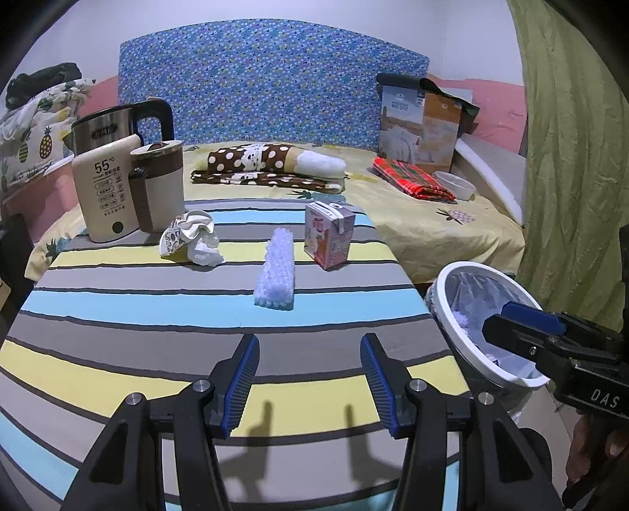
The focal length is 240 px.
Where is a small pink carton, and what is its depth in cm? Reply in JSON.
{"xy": [328, 222], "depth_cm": 25.9}
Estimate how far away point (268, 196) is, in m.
0.65
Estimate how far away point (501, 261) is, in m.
0.72
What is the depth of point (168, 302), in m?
0.23
